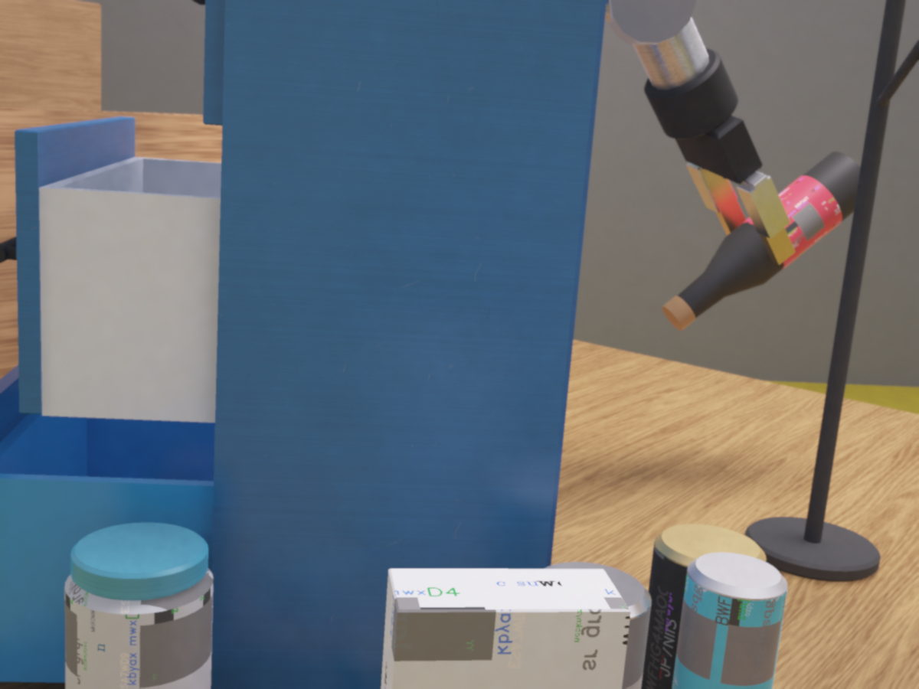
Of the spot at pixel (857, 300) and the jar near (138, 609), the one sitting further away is the spot at pixel (857, 300).
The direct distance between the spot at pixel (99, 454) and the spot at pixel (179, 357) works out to 32 centimetres.
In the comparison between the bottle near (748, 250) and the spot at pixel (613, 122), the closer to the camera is the bottle near (748, 250).
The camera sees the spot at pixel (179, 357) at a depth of 63 centimetres.
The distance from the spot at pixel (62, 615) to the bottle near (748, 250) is 70 centimetres.
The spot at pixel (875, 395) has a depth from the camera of 421 centimetres.
